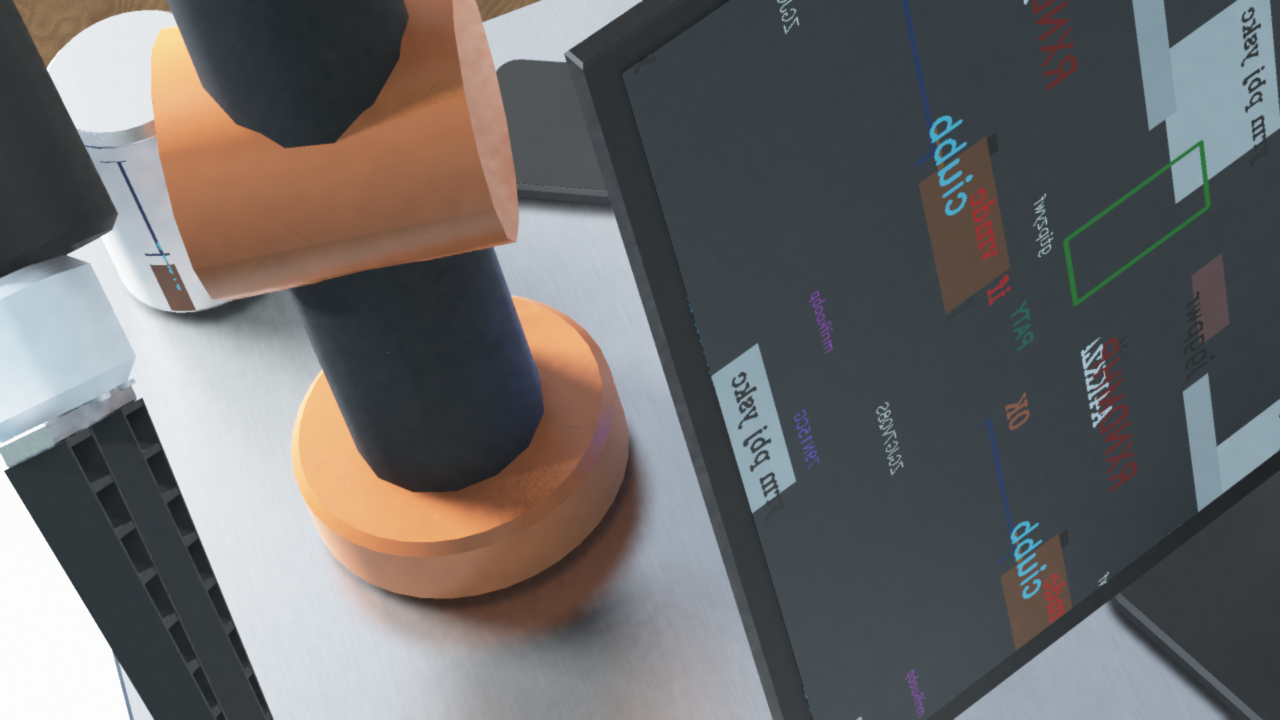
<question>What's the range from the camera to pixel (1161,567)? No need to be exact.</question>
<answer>Pixel (1161,567) has a depth from the camera of 1.2 m.</answer>
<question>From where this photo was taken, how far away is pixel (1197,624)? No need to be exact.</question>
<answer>The camera depth at pixel (1197,624) is 1.2 m.</answer>
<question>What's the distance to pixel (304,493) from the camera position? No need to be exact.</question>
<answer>The range from the camera to pixel (304,493) is 1.3 m.</answer>
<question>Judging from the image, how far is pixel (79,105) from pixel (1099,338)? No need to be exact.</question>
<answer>The real-world distance between pixel (79,105) and pixel (1099,338) is approximately 0.5 m.</answer>
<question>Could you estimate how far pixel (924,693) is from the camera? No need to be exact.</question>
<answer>The range from the camera to pixel (924,693) is 1.1 m.</answer>
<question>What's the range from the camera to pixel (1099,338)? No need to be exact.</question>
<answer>The depth of pixel (1099,338) is 1.0 m.</answer>
